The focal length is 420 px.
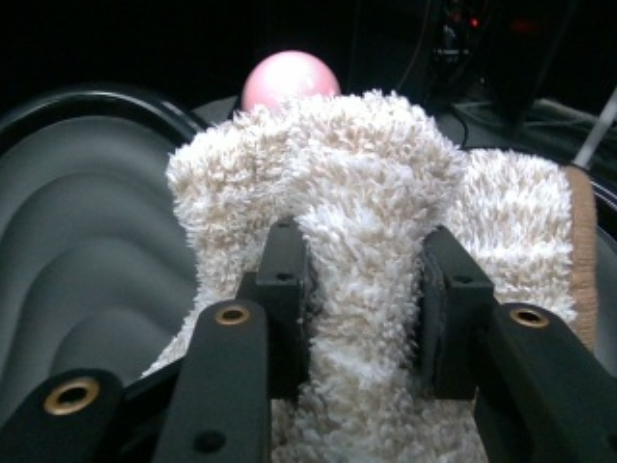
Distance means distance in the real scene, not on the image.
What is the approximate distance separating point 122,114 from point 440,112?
172.0 centimetres

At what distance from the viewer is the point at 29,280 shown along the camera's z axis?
164 millimetres

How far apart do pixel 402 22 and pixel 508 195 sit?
135.3 centimetres

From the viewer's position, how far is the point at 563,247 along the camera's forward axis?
0.100 meters

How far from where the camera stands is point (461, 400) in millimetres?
82

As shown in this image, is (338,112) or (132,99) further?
(132,99)

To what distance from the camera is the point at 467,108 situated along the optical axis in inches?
70.18

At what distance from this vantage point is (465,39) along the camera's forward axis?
1624 mm

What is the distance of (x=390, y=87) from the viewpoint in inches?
55.44

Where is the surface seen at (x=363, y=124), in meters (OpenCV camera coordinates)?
(0.013, -0.025, 0.098)

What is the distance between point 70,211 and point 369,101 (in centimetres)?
13.3

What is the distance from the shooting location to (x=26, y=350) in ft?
0.511

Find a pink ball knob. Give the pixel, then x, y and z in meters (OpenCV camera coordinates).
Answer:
(288, 80), at (-0.005, -0.039, 0.107)

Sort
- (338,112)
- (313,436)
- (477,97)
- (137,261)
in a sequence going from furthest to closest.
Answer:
1. (477,97)
2. (137,261)
3. (338,112)
4. (313,436)

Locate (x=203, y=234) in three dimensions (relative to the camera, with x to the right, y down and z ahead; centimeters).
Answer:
(-2.6, 0.1, 10.3)

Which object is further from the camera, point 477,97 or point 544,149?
point 477,97

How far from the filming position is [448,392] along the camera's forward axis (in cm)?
8.1

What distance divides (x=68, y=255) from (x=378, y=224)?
0.439 feet
